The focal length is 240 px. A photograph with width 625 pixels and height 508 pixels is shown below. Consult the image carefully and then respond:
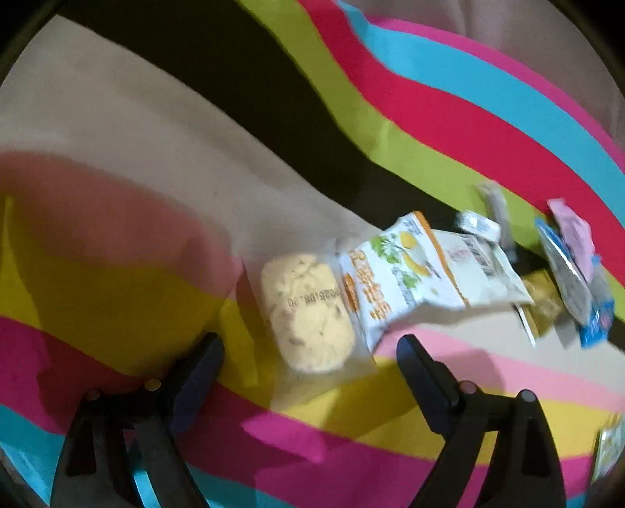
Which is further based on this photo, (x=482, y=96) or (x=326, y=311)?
(x=482, y=96)

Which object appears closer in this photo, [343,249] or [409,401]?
[409,401]

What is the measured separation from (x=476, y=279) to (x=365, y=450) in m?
0.10

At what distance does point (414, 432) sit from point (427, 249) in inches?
3.62

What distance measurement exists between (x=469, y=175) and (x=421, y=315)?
0.13 metres

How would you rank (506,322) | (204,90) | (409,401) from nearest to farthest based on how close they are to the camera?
(204,90), (409,401), (506,322)

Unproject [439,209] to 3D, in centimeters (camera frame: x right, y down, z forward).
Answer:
(9.5, -4.2, 15.5)

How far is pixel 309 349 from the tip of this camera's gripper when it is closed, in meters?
0.03

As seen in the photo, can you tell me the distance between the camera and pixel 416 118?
162 mm

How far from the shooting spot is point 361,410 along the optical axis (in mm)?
94

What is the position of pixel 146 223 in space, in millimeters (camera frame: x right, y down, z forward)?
(-51, -14, 62)

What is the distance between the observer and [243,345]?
0.11 metres

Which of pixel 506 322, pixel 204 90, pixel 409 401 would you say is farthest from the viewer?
pixel 506 322

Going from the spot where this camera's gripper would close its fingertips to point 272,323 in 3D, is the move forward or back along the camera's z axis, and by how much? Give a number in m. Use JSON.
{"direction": "back", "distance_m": 0.027}

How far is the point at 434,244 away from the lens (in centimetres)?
11.7

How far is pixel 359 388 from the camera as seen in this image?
0.329 ft

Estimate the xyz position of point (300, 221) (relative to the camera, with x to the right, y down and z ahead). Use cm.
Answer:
(-0.5, -2.5, 13.3)

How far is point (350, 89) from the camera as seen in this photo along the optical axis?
13.7 centimetres

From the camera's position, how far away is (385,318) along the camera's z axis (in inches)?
4.10

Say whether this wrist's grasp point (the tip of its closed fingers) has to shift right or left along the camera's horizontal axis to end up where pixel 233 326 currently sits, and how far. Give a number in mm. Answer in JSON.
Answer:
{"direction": "left", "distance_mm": 36}

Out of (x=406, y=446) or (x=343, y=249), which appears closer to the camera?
(x=406, y=446)

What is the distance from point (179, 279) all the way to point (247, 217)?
0.143ft

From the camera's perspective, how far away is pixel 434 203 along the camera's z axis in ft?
0.52

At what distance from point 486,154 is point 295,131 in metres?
0.17

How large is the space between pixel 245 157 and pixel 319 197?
0.06m

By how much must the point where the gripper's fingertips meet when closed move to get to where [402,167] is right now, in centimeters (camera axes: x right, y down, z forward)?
(7.1, -11.1, 3.4)

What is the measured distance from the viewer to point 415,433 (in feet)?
0.28
